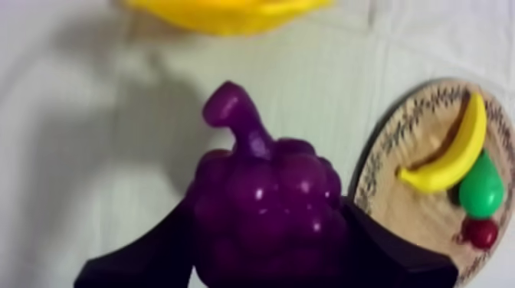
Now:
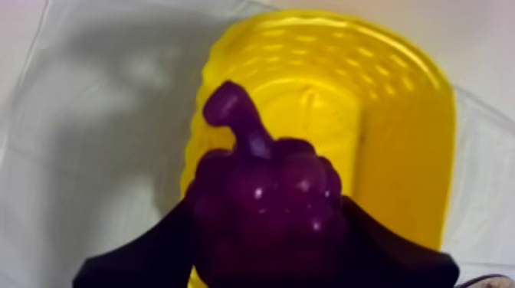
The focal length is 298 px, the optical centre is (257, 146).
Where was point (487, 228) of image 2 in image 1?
[449, 29]
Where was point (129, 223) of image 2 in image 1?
[86, 15]
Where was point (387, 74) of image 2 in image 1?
out of view
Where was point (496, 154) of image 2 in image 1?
out of view
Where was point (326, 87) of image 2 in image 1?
out of view
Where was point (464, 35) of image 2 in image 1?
out of view
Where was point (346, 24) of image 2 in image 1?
out of view
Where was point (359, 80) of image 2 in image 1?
out of view
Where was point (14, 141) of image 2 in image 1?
out of view
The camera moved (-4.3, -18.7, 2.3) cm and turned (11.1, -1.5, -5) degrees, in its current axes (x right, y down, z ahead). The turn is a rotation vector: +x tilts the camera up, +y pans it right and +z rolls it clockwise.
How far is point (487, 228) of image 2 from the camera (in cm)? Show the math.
In image 1: (449, 29)
Lens distortion: too large to triangulate
Depth ~ 30.8 cm
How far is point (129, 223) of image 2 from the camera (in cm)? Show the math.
In image 1: (86, 15)
Lens distortion: too large to triangulate
Depth ~ 27.7 cm
